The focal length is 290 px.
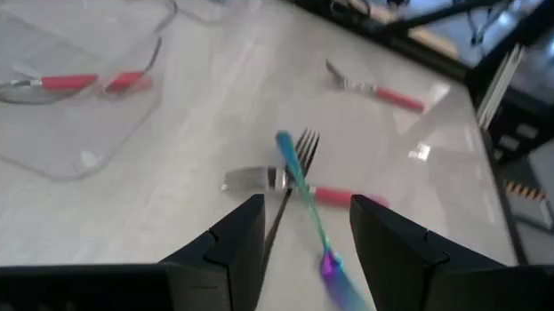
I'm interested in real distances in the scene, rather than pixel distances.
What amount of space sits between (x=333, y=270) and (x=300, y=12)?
501 mm

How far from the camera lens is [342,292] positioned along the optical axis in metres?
0.274

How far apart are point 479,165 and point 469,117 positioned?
0.431 ft

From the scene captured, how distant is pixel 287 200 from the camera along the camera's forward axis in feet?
1.023

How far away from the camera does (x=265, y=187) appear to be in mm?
299

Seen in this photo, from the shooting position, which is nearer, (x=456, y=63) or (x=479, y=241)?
(x=479, y=241)

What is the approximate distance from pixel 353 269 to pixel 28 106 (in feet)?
1.193

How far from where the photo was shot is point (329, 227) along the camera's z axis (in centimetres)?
31.3

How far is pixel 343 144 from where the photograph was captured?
1.287 feet

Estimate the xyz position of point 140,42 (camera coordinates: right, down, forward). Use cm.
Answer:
(-18.1, -15.0, 38.3)

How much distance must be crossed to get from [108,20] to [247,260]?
1.433ft

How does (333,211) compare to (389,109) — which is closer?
(333,211)

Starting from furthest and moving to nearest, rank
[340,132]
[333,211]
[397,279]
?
[340,132] → [333,211] → [397,279]

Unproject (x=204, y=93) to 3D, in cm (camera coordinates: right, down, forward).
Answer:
(-9.2, -7.8, 36.6)

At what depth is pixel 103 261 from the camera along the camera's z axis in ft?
0.760

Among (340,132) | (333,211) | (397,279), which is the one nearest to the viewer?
(397,279)

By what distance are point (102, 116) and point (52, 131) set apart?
46mm

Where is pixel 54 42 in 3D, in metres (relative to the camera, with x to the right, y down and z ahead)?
(-0.261, -0.133, 0.341)

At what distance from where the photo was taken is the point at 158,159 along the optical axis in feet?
0.966

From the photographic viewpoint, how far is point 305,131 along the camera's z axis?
37.9 centimetres

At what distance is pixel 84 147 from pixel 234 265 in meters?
0.280

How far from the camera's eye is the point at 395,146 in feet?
1.401

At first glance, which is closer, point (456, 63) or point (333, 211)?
point (333, 211)
